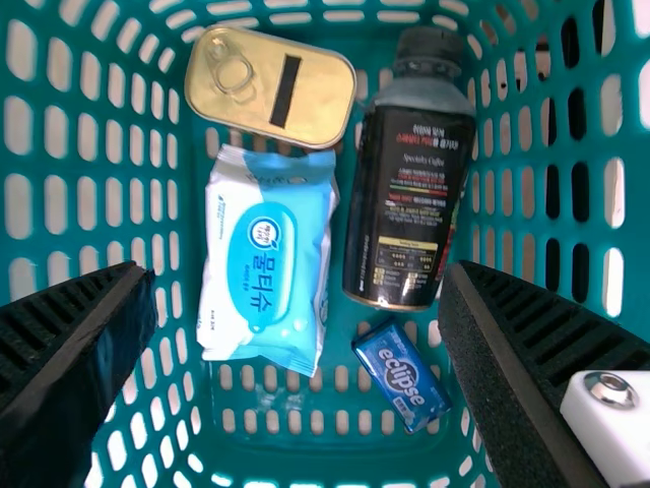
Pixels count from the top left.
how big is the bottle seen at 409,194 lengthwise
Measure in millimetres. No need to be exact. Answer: 169
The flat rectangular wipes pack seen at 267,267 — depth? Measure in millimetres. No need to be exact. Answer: 248
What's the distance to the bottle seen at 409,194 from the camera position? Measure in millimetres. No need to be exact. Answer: 224
